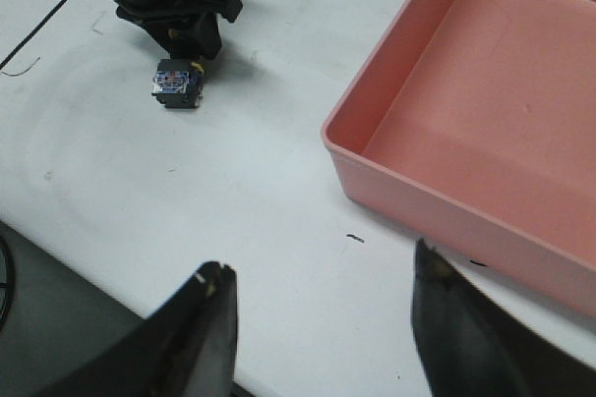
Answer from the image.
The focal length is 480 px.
1. For the button at pixel [178, 81] to come early in a sideways sweep across the picture, which side should the sweep start on, right or left?
left
2. Suppose the planner mirrors the frame horizontally. Which side, right or left, holds the bin at pixel [393, 183]?
left
